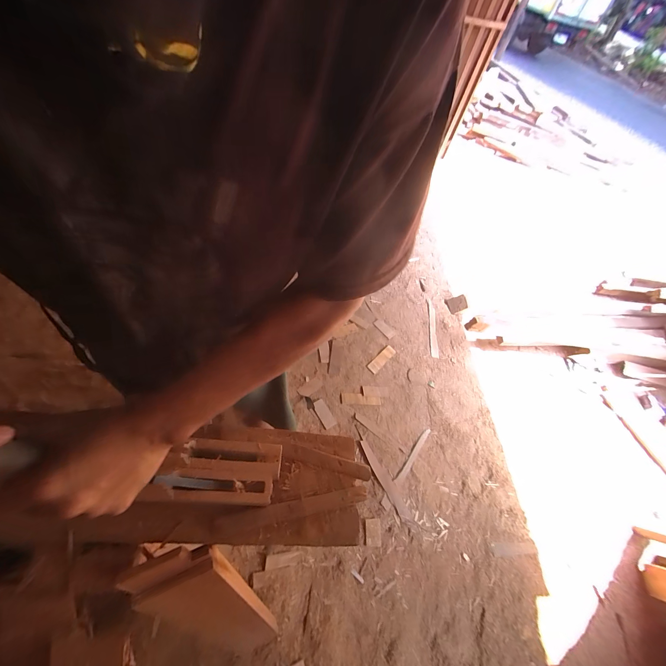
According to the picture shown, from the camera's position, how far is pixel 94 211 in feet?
0.547

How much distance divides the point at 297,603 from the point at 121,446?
90.4cm

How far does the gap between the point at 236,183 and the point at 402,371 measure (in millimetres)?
1394

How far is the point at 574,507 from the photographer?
1.394 m

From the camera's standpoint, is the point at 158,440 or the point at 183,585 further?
the point at 183,585

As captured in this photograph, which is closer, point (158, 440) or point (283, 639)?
point (158, 440)

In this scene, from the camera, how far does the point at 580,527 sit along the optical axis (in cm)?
126.6

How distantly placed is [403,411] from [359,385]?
23.6cm

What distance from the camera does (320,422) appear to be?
1.233 m

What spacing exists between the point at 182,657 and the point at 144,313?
1001mm

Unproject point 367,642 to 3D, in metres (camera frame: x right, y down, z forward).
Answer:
(0.098, 0.893, 0.828)

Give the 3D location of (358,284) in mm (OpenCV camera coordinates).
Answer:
(24, -46, 277)

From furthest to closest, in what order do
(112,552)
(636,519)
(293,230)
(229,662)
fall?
(636,519) → (229,662) → (112,552) → (293,230)

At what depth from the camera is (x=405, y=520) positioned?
1.061 m

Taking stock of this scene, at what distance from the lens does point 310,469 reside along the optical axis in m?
0.457

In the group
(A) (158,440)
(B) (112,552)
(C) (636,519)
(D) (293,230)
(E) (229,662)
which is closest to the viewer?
(D) (293,230)

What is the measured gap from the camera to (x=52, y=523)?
360mm

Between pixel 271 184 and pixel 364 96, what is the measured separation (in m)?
0.070

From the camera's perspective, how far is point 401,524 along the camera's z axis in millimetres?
1048

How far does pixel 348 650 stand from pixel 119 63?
1.222 m

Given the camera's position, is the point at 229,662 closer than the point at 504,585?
Yes

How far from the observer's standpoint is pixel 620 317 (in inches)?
59.77

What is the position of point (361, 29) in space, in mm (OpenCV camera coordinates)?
(13, -140, 133)
